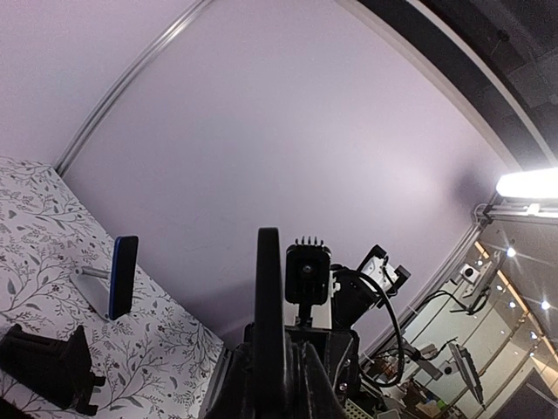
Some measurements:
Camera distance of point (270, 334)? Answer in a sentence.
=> The depth of point (270, 334) is 6.5 cm.
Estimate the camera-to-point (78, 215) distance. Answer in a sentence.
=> From the lens, point (78, 215) is about 63.2 cm away.
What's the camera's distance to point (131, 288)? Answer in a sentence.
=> Measured from the camera, point (131, 288) is 48.4 cm away.
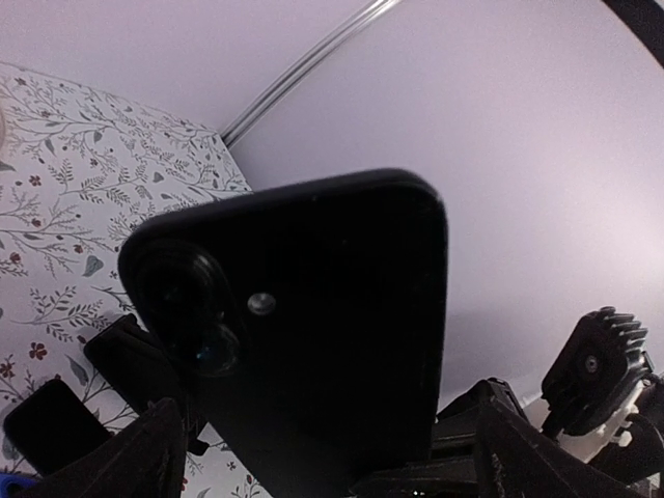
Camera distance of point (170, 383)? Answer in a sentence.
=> The depth of point (170, 383) is 26.5 cm.
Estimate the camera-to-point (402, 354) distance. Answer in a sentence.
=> From the lens, point (402, 354) is about 8.4 cm away.
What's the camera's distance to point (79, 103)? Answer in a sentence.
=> Measured from the camera, point (79, 103) is 42.8 cm away.
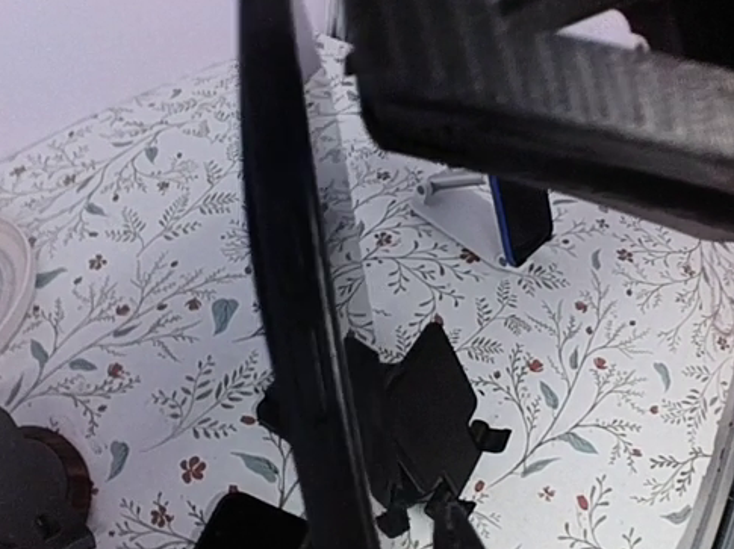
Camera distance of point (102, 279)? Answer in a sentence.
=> The depth of point (102, 279) is 37.7 cm.
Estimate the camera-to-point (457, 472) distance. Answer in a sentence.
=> From the lens, point (457, 472) is about 27.2 cm away.
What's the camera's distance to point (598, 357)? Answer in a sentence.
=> Measured from the camera, point (598, 357) is 37.0 cm away.
